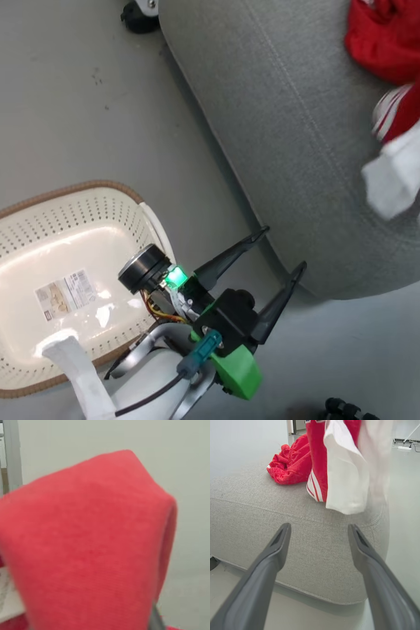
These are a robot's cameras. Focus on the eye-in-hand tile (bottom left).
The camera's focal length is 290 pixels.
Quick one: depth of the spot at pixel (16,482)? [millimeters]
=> approximately 684 millimeters
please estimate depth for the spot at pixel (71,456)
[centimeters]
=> approximately 71.3 centimeters
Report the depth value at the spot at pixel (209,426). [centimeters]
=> approximately 80.7 centimeters
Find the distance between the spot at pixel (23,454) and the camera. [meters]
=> approximately 0.678 meters
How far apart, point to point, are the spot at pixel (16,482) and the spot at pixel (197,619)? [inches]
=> approximately 19.3 inches
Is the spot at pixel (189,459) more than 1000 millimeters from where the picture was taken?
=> no
